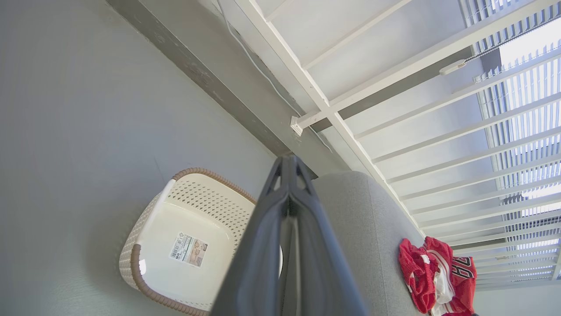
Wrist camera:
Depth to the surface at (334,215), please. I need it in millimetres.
608
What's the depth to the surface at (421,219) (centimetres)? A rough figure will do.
151
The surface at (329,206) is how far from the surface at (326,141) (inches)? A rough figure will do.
23
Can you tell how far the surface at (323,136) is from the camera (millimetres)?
1152
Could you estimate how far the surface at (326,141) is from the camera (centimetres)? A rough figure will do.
116
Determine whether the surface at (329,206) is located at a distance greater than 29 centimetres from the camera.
Yes.
